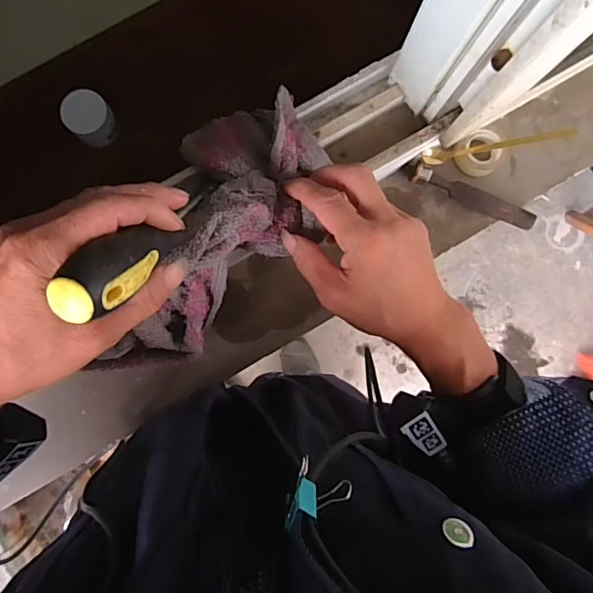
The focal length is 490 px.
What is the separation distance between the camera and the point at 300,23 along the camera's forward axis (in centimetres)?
80.6

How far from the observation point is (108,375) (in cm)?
42.9

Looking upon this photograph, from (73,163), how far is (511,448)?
2.232 feet

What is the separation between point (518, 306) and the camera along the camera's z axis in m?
1.368

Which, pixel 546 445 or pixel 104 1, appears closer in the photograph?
pixel 546 445

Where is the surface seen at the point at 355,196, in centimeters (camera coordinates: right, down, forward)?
(4.2, -7.1, 34.5)

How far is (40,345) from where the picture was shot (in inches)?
9.79

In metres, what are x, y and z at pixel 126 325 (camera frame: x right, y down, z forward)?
(-0.095, 0.016, 0.272)

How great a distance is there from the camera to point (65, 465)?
0.444 meters

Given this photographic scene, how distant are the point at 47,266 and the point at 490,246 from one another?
1.311m

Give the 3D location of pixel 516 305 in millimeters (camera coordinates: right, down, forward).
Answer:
(619, 25, 1368)

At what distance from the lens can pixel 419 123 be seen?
418mm

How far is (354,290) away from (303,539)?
0.554 feet

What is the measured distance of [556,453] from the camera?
33.0 centimetres

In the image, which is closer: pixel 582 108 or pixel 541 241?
pixel 582 108

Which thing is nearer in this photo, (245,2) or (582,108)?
(582,108)

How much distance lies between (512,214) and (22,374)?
405 mm

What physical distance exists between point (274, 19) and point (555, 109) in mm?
525

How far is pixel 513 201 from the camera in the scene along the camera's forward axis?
1.477 ft

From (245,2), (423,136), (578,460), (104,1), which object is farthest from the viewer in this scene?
(104,1)

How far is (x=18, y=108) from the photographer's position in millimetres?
704

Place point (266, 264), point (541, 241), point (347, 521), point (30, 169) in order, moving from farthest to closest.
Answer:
point (541, 241) > point (30, 169) > point (266, 264) > point (347, 521)

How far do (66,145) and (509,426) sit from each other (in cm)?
68.8
